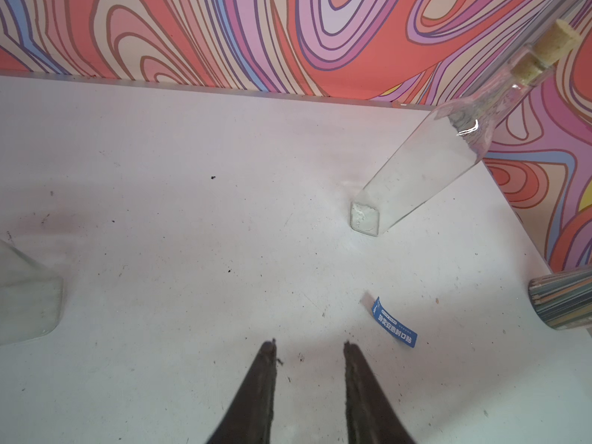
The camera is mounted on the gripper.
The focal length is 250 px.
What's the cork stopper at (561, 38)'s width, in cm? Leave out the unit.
1.9
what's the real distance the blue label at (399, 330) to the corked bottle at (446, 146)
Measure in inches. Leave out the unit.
8.8
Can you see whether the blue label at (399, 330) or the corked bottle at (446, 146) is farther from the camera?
blue label
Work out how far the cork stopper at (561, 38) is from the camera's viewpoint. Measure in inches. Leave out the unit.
6.8
